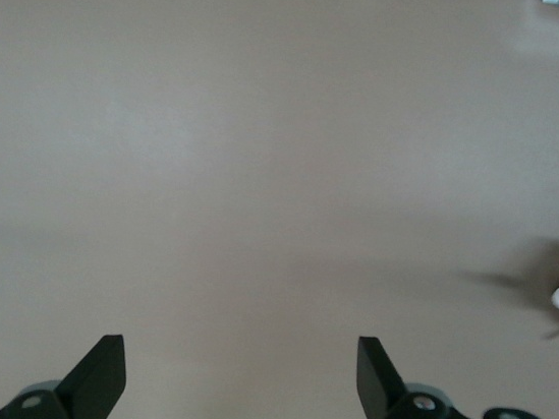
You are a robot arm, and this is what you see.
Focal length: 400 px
* **the surface at x=384, y=212 depth estimate:** 62.9 cm
* **depth at the surface at x=23, y=215:** 63.1 cm
* **the surface at x=16, y=356 depth:** 65.7 cm
* **the surface at x=500, y=147 camera distance:** 61.8 cm
* **depth at the surface at x=288, y=367:** 65.8 cm
